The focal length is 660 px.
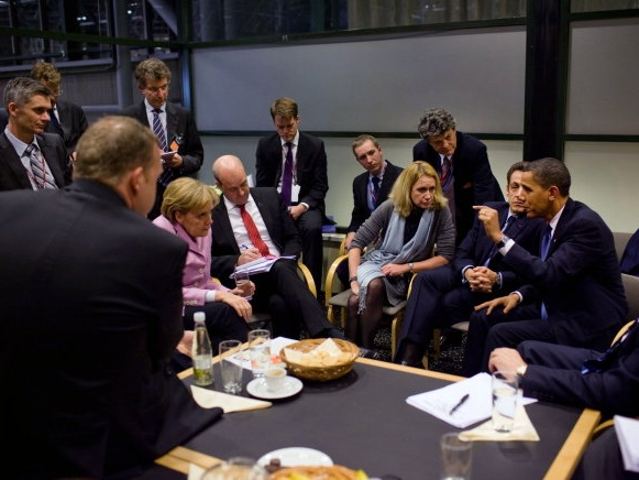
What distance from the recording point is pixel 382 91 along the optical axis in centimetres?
526

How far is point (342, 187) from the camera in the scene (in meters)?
5.59

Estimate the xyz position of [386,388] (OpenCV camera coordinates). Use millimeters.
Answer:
(229, 505, 2232)

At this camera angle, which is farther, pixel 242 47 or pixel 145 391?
pixel 242 47

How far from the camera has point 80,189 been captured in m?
1.68

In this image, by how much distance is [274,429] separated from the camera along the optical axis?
1.93 metres

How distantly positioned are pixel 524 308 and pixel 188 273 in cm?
173

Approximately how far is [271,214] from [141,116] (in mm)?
1241

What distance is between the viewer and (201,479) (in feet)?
4.41

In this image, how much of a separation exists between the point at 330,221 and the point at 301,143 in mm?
714

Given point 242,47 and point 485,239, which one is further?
point 242,47

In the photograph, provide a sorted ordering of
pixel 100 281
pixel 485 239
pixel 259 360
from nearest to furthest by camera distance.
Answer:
1. pixel 100 281
2. pixel 259 360
3. pixel 485 239

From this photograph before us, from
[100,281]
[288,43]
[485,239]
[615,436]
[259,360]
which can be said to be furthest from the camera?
[288,43]

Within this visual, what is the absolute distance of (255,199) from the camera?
13.8 ft

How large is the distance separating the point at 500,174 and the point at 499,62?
813 millimetres

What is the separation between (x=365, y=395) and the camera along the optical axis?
218 cm

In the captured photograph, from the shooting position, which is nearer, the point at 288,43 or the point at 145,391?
the point at 145,391

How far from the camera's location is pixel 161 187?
4765 mm

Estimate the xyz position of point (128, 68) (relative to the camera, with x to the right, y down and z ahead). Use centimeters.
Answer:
(-174, -156, 603)

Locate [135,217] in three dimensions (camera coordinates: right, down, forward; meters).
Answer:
(-0.46, -0.06, 1.66)

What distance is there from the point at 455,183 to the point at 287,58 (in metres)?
2.11

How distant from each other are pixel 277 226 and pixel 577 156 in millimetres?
2171

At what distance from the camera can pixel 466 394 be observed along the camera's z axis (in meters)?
2.11
